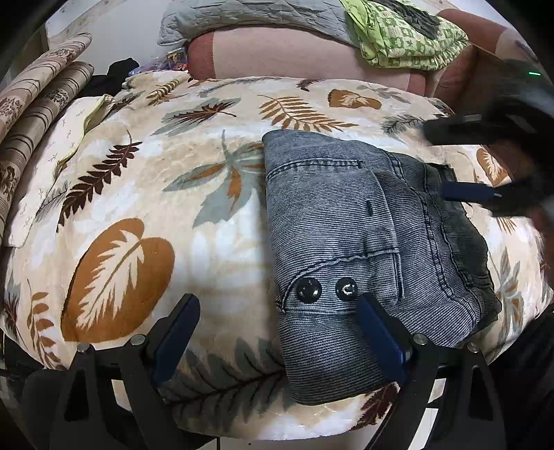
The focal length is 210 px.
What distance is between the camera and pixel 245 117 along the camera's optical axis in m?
0.292

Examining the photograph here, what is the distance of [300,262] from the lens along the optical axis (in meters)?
0.120

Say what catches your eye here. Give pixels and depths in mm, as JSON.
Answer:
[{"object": "leaf blanket", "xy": [145, 194], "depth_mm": 200}]

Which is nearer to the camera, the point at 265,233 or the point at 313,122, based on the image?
the point at 265,233

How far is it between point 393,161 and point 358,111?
0.805 ft

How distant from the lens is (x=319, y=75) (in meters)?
0.483

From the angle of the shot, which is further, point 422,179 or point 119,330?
point 422,179

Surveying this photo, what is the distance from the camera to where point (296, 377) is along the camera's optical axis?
9.6 cm

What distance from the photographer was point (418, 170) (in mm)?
165

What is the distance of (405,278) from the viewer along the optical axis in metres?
0.108

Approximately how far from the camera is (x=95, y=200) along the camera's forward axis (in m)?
0.193

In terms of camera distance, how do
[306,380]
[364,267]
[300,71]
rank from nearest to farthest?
1. [306,380]
2. [364,267]
3. [300,71]

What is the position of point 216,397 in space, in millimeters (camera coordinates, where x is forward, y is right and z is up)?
(112, -41, -110)

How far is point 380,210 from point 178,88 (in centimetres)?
59.2

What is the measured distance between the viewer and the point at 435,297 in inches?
4.08

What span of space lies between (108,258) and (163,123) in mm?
262

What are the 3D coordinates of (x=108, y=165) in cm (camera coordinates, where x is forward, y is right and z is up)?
(22.3, -24.3, 10.5)

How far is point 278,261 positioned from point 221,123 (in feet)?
0.836
